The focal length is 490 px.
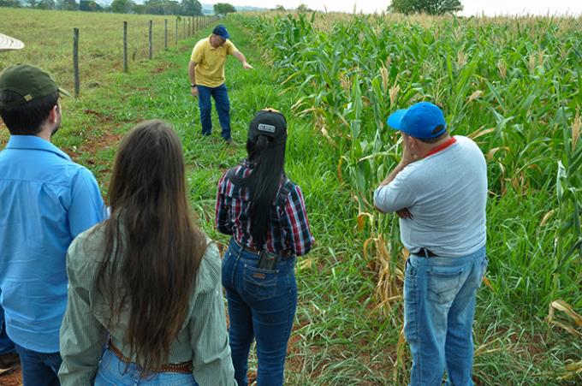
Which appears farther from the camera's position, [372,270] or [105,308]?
[372,270]

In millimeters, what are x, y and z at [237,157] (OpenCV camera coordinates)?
(-722, -473, 6613)

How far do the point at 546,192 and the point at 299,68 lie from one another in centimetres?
586

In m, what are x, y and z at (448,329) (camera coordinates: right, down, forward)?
(0.89, 0.77, 2.77)

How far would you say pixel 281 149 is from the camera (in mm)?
2225

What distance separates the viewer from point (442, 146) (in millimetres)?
2404

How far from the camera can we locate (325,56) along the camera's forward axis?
6.68 metres

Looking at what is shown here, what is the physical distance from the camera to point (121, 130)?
26.5 ft

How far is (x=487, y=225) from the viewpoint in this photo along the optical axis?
4113mm

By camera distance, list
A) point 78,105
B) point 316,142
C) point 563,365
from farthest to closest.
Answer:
point 78,105
point 316,142
point 563,365

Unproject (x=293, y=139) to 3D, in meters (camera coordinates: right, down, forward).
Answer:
(0.03, -0.70, 6.46)

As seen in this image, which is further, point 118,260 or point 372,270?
point 372,270

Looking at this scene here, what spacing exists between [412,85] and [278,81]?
22.9ft

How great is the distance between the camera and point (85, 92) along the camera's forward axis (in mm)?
10961

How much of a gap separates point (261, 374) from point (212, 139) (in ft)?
17.7

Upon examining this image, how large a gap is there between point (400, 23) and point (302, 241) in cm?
1147

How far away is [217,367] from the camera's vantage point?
64.0 inches

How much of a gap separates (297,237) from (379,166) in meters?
1.50

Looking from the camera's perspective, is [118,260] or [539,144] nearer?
[118,260]

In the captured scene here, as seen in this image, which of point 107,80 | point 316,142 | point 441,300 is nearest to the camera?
point 441,300

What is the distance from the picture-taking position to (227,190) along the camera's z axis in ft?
7.67

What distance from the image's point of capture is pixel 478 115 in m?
5.45

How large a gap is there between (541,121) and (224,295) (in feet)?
12.0
